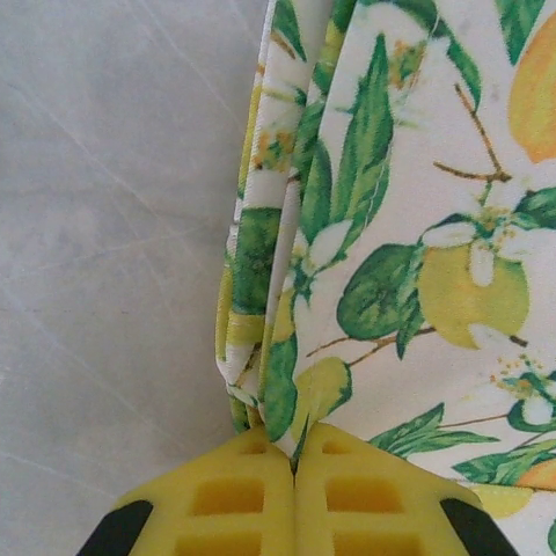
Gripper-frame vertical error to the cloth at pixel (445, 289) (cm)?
3.4 cm up

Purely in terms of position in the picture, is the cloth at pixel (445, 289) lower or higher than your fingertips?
higher

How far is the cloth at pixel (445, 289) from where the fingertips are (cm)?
4.4 cm

